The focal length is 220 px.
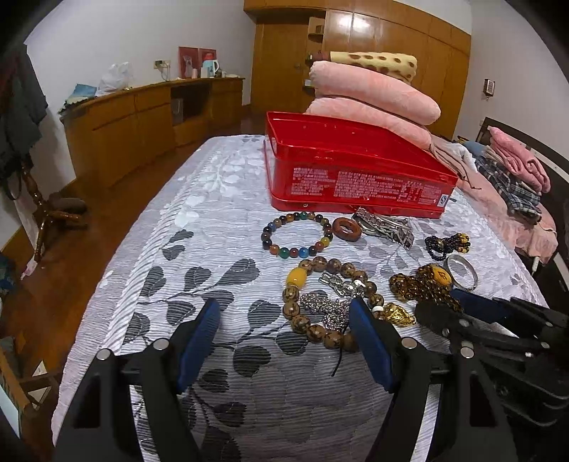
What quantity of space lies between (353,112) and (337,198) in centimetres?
86.7

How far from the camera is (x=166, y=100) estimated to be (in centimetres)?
125.7

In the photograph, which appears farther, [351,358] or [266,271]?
[266,271]

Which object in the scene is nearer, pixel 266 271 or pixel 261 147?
pixel 266 271

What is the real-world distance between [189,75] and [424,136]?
2376mm

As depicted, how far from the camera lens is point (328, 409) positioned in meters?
0.090

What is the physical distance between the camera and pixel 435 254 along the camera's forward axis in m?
0.196

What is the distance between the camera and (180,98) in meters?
1.433

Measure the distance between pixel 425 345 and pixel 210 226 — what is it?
0.204 meters

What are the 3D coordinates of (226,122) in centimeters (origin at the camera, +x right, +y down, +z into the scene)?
(-69.2, -142.2, 225.9)

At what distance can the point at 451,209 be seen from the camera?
286 millimetres

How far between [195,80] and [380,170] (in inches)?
79.84

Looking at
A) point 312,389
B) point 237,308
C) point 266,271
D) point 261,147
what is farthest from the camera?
point 261,147

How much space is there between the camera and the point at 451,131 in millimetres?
2374

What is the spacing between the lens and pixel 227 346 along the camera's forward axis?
0.114 m

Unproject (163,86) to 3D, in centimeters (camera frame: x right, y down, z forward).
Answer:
(-92.4, -118.3, 115.4)

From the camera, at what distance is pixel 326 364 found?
0.111 m

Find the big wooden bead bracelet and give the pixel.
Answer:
(300,323)
